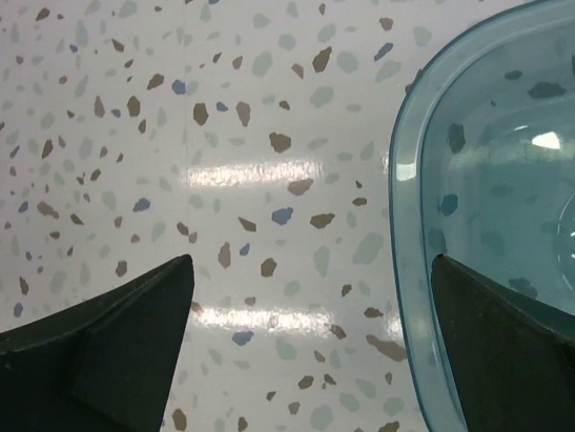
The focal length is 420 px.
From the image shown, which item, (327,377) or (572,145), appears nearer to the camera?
(572,145)

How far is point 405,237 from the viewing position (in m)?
0.202

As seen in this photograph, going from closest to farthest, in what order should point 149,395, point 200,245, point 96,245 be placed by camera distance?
point 149,395 < point 200,245 < point 96,245

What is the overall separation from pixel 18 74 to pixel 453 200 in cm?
43.8

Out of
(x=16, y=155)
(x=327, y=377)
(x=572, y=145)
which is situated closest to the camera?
(x=572, y=145)

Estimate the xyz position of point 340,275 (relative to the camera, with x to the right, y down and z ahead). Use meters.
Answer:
(0.039, 0.044, 0.300)

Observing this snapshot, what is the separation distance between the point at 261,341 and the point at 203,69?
22.6 centimetres

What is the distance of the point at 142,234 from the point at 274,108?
6.35 inches

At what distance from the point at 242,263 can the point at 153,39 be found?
0.694 feet

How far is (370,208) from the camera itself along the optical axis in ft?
0.957

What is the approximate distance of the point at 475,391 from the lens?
0.106m

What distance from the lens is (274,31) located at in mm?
323

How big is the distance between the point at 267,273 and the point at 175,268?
0.634ft

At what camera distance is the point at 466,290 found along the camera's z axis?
0.113 meters

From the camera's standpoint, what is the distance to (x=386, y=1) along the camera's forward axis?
28.9 cm

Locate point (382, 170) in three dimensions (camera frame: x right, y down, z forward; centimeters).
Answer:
(6.7, -3.2, 28.9)

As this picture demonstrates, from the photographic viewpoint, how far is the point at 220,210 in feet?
1.116

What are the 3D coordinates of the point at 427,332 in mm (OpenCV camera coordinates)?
(68, 57, 198)

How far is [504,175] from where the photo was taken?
0.257 meters

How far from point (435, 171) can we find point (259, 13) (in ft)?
0.615

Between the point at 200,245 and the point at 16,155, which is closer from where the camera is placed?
the point at 200,245

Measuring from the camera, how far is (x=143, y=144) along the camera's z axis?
371 millimetres

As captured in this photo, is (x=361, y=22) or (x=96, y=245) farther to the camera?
(x=96, y=245)
